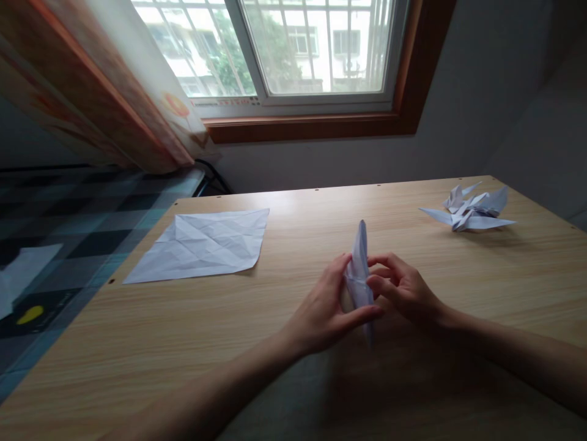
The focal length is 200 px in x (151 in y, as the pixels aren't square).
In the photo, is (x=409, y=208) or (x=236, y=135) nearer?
(x=409, y=208)

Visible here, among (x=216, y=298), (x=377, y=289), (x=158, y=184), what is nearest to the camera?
(x=377, y=289)

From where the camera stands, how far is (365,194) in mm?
496

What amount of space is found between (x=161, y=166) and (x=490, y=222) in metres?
1.064

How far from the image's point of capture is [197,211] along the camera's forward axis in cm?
54.0

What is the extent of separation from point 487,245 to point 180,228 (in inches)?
24.60

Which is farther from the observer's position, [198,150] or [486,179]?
[198,150]

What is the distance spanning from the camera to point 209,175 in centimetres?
103.2

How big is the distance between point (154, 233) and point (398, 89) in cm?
107.3

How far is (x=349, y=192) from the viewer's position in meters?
0.512

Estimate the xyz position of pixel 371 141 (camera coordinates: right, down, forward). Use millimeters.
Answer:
(390, -526, 918)

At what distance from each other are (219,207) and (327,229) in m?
0.280

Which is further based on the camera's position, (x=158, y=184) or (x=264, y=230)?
(x=158, y=184)

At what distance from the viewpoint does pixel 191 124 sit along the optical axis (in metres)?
0.875

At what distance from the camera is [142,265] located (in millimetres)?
425

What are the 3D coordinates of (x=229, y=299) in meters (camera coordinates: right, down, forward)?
(-0.088, 0.156, 0.325)

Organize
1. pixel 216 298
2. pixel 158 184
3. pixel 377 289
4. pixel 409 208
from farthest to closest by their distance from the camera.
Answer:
pixel 158 184
pixel 409 208
pixel 216 298
pixel 377 289

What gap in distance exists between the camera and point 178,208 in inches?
22.04

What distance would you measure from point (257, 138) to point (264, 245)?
77.0 cm

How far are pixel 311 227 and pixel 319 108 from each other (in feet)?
2.726

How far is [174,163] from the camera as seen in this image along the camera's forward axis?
34.99 inches

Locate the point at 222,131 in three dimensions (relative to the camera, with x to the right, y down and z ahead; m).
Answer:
(-0.270, -0.487, 0.914)

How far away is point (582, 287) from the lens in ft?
0.628
